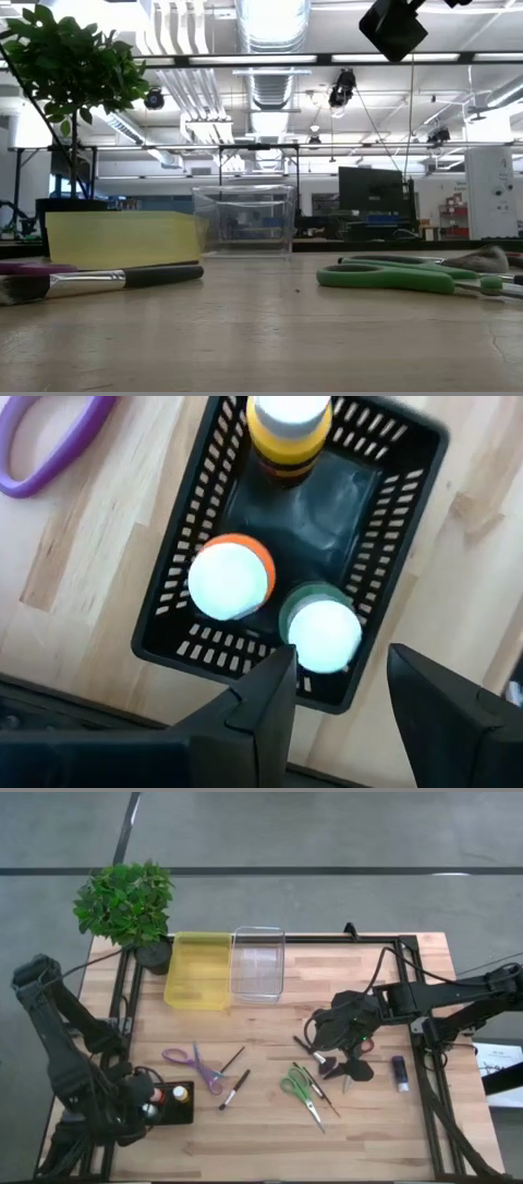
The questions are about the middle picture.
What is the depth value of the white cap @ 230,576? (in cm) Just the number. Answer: 11.6
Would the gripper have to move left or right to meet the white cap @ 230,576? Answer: left
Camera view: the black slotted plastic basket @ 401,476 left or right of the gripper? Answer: right
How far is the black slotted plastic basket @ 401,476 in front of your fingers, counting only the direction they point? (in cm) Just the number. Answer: 10.7
